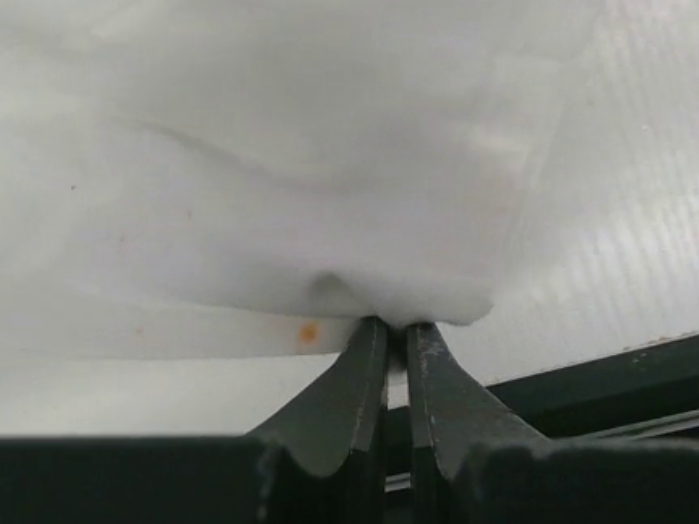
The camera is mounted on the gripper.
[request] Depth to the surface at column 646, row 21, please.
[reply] approx. 16.3 cm
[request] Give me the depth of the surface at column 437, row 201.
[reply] approx. 18.8 cm
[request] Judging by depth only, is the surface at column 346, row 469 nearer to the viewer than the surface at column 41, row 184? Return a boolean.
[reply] true
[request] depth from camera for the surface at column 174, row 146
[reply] approx. 20.2 cm
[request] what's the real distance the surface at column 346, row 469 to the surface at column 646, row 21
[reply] approx. 15.4 cm
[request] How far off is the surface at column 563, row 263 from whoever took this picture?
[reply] approx. 18.9 cm
